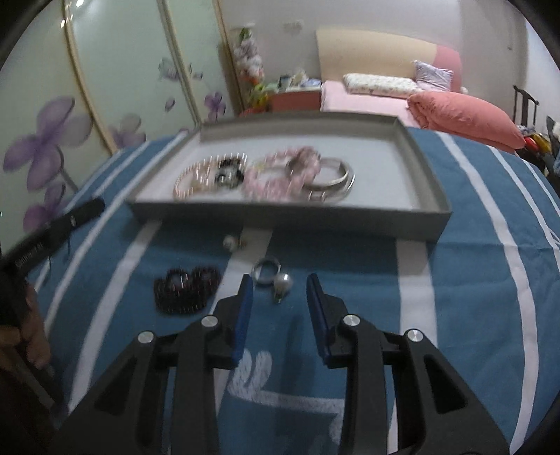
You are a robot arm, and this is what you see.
> Less than 7 cm from the camera: is that where the spot at pixel (390, 275) is? True or false?
False
> Depth check: is the spot at pixel (258, 287) in front of the spot at pixel (227, 371) from the camera's point of view? True or false?
False
> Is the spot at pixel (249, 107) further back in the scene than the spot at pixel (365, 278)? True or false?
True
> Estimate how far the spot at pixel (258, 287) lies from the spot at pixel (390, 275) in the physical scene.
9.5 cm
> What distance is the spot at pixel (327, 216) from the camera at?
15.0 cm
